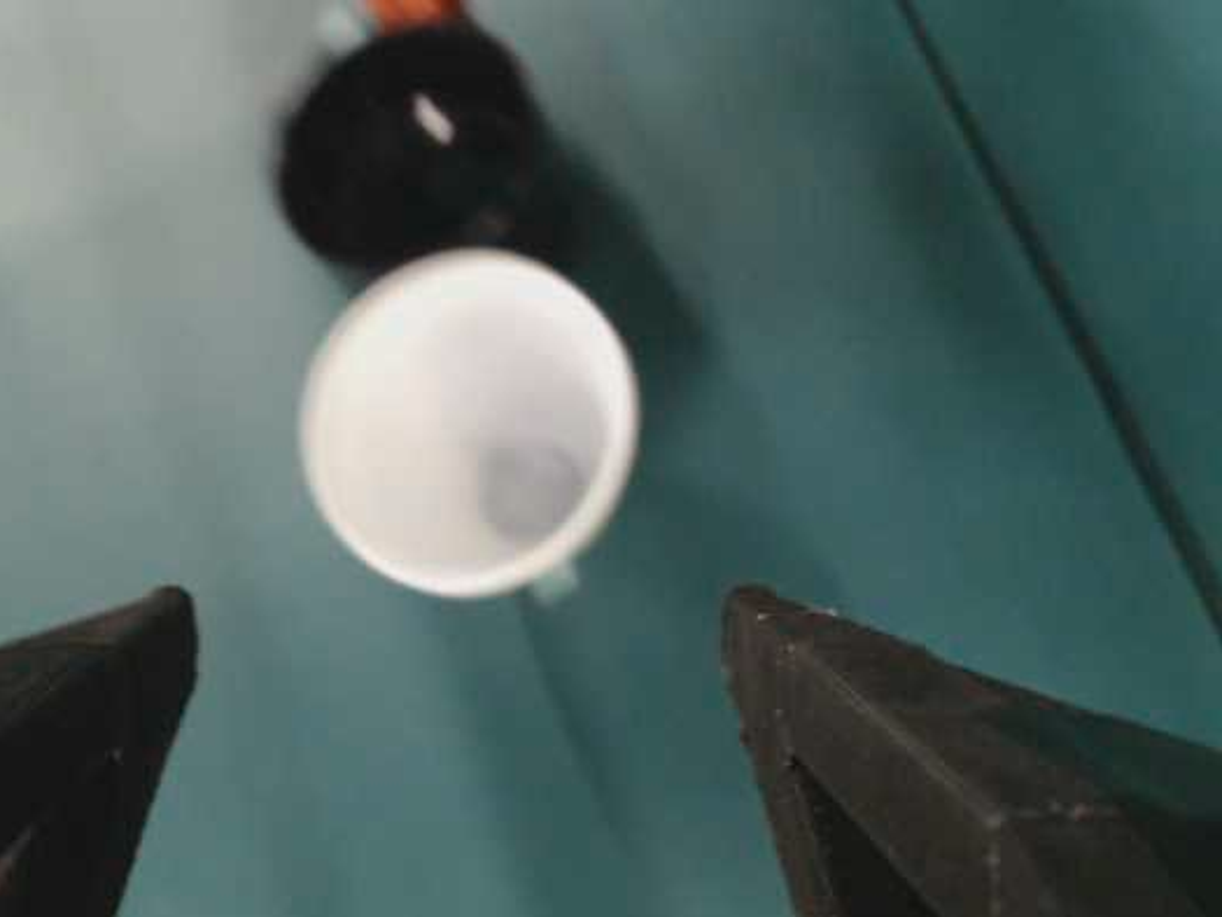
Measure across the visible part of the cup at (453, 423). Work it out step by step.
True size ≈ 8.3 cm
Opposite edges: (302, 423), (637, 423)
Apparent size = 637 - 302 = 335 px
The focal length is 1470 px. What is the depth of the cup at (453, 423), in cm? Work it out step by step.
Depth = focal length · true size / apparent size = 1470 · 8.3 / 335 = 36.4 cm
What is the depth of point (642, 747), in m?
0.389
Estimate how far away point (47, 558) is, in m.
0.439
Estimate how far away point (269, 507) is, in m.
0.425
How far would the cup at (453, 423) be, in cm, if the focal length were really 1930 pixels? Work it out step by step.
Depth = focal length · true size / apparent size = 1930 · 8.3 / 335 = 47.8 cm
